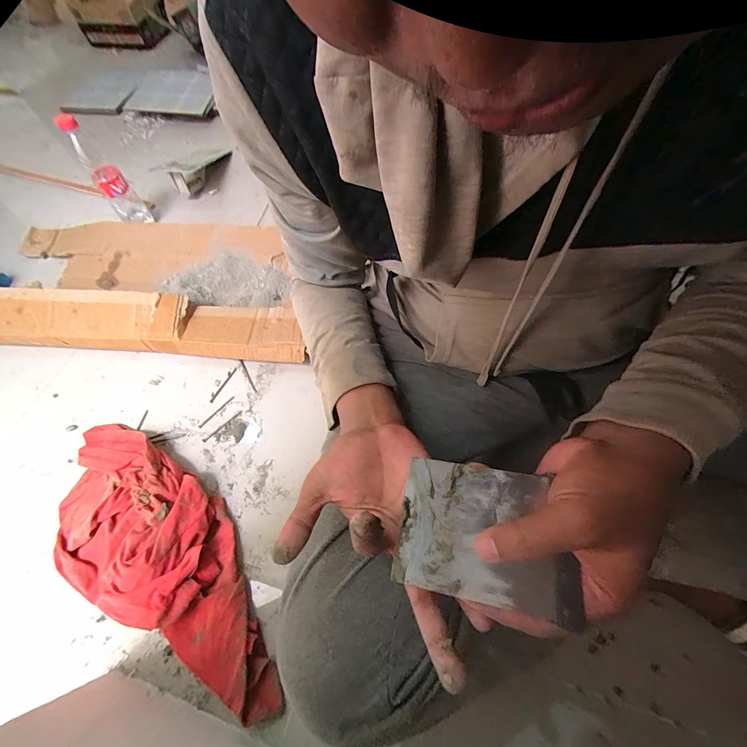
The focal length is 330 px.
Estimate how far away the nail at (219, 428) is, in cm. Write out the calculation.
Opposite edges: (202, 442), (241, 411)
True size ~ 8.2 cm
Size in pixels = sqrt((241 - 202)**2 + (442 - 411)**2) = 50 px
Depth = focal length * true size / size in pixels = 330 * 8.2 / 50 = 54.1 cm
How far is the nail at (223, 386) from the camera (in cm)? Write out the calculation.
Opposite edges: (236, 367), (209, 402)
True size ~ 7.7 cm
Size in pixels = sqrt((236 - 209)**2 + (402 - 367)**2) = 44 px
Depth = focal length * true size / size in pixels = 330 * 7.7 / 44 = 57.8 cm
